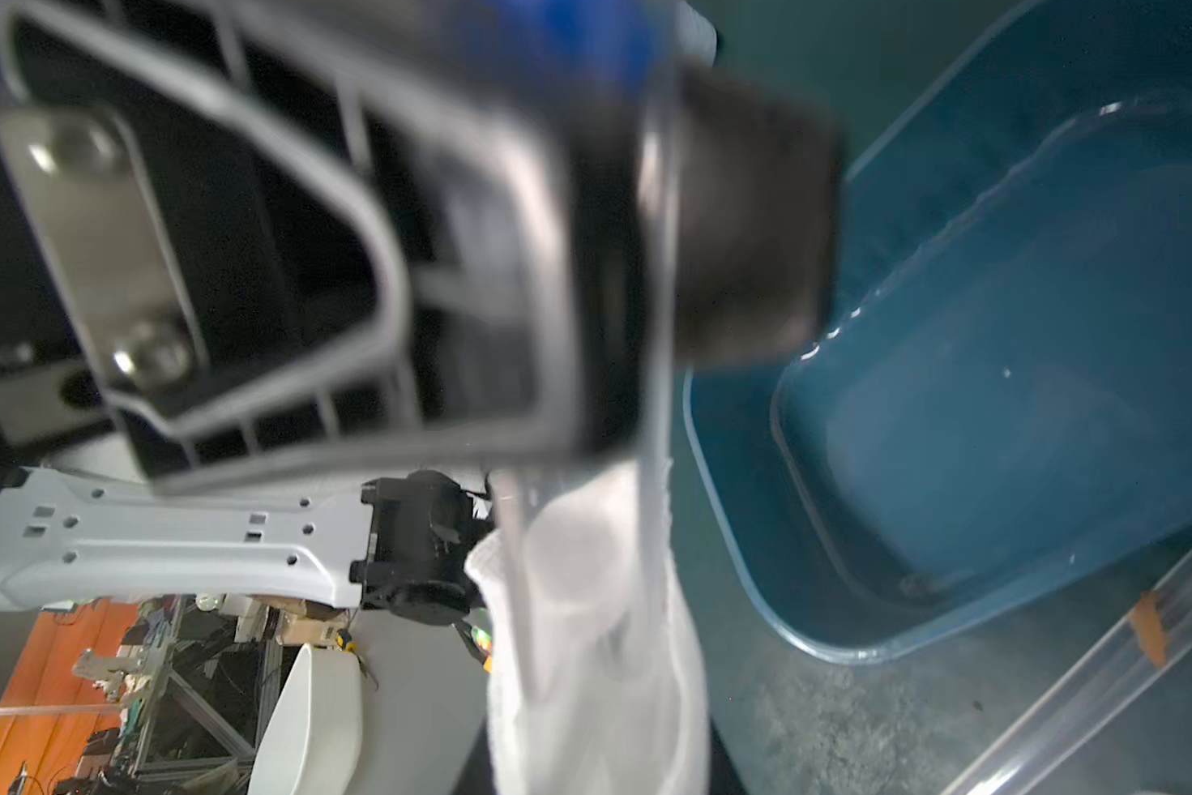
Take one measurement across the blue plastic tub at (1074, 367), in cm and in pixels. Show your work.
Real size ≈ 17.0 cm
Edges: (949, 70), (1167, 534)
Size in the image = √((1167 − 949)² + (534 − 70)²) = 513 px
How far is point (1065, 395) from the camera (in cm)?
21.4
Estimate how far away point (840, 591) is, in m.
0.253
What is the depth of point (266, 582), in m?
0.322
